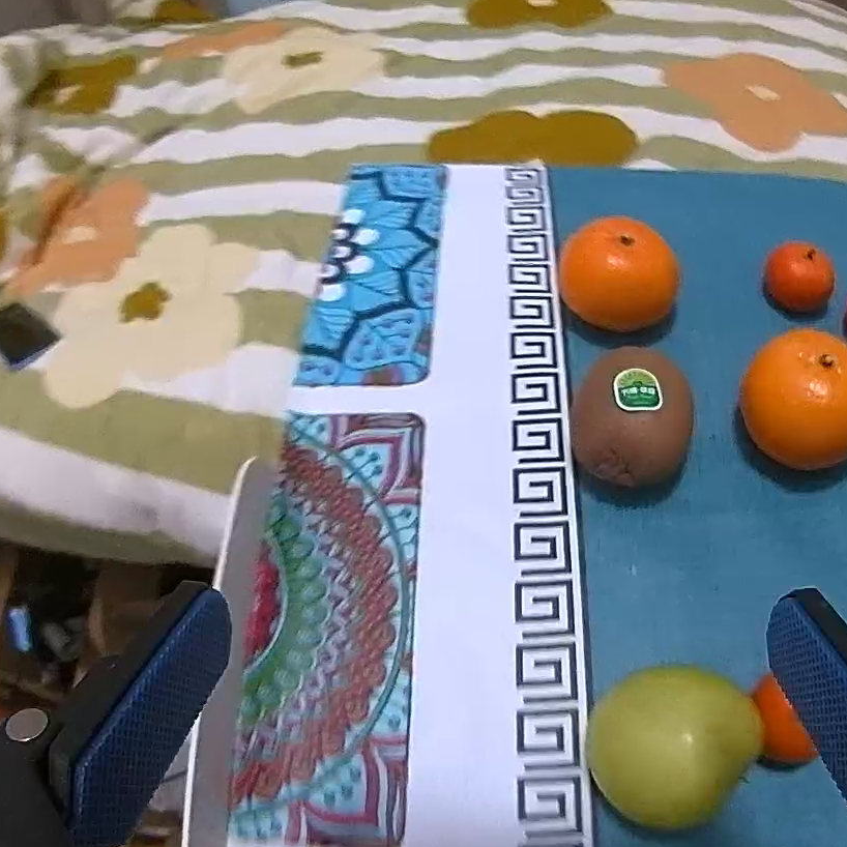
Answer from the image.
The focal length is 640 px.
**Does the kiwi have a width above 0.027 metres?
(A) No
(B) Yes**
B

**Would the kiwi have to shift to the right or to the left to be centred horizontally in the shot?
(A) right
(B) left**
B

